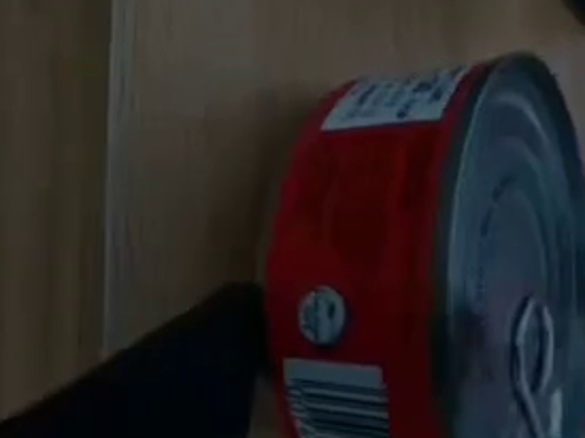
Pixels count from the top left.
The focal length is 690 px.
What's the depth to the surface at (x=326, y=388)? Roughly 106 mm from the viewpoint.
The surface at (x=120, y=43) closer than the red-labelled tin at (x=435, y=305)? Answer yes or no. No
Does the surface at (x=213, y=124) appear deeper in the image than the surface at (x=277, y=294)? Answer yes or no. Yes
Which is nearer to the camera, would you say: the surface at (x=305, y=343) or the surface at (x=309, y=43)? The closer one is the surface at (x=305, y=343).
What depth would a depth sensor at the camera report for the surface at (x=479, y=98)? Roughly 105 mm from the viewpoint.
Please give distance of the surface at (x=479, y=98) from the surface at (x=326, y=388). Roughly 50 mm.
